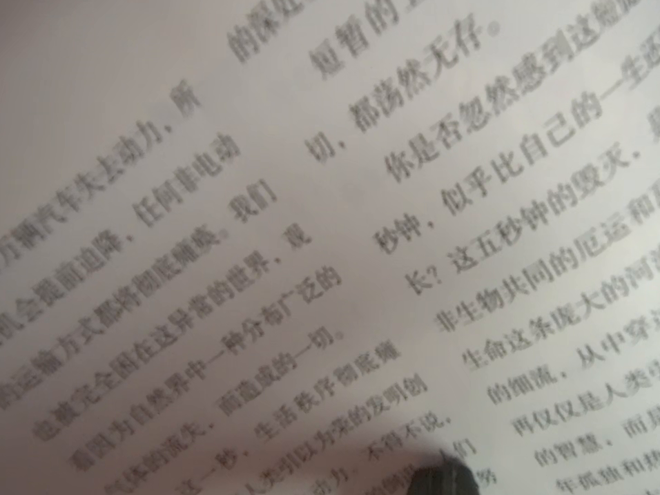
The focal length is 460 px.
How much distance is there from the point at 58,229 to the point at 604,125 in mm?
88

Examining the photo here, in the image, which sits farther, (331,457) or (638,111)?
(331,457)

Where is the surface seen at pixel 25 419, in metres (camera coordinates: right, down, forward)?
(-0.051, 0.028, 0.098)

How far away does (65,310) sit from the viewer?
3.57 inches

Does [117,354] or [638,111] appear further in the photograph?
[117,354]

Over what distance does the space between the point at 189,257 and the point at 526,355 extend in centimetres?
6.1

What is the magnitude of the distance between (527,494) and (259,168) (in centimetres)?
8.2

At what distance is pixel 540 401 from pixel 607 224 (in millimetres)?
36

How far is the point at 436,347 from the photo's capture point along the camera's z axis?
85 millimetres

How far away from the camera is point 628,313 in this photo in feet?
0.240

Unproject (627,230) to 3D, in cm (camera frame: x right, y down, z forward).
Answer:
(4.9, -0.2, 6.9)

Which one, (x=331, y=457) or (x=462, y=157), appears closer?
(x=462, y=157)

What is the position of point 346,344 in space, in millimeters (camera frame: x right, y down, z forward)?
(4, 17, 88)

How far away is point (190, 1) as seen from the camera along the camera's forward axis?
2.81 inches

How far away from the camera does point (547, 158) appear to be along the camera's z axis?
6.7cm

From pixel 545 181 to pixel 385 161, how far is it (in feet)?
0.085

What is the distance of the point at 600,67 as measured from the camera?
0.204ft

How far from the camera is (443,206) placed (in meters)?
0.074

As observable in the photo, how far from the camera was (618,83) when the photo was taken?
6.3cm

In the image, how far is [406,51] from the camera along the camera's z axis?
65 millimetres
